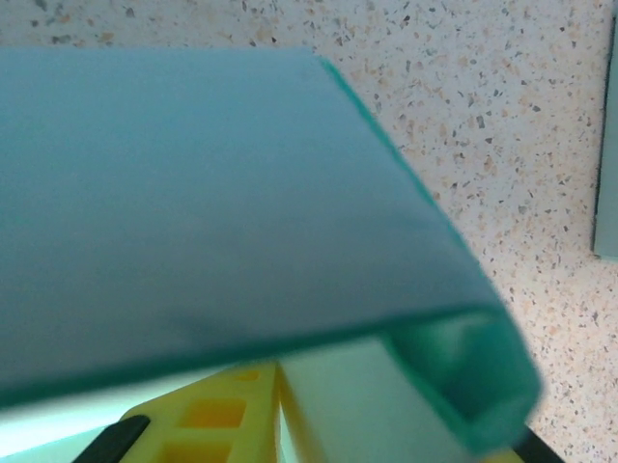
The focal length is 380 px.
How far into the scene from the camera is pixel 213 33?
10.2 cm

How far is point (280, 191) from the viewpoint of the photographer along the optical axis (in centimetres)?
9.7

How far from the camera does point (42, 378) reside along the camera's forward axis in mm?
69

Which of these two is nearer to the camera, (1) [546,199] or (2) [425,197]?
(2) [425,197]

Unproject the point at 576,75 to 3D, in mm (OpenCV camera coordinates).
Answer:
(107, -64, 151)

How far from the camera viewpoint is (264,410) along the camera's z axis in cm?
6.5

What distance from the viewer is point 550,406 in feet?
0.562

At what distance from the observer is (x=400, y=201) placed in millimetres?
116

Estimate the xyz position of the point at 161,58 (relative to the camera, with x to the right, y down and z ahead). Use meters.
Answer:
(-0.039, -0.046, 0.098)

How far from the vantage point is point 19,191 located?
82mm

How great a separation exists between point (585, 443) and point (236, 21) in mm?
238

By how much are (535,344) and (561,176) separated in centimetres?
7.3

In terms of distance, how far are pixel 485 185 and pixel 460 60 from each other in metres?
0.046

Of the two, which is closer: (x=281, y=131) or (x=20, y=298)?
(x=20, y=298)

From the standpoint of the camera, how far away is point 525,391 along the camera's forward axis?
0.538 ft

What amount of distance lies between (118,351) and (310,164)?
0.063 meters

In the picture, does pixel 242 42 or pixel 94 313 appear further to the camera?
pixel 242 42
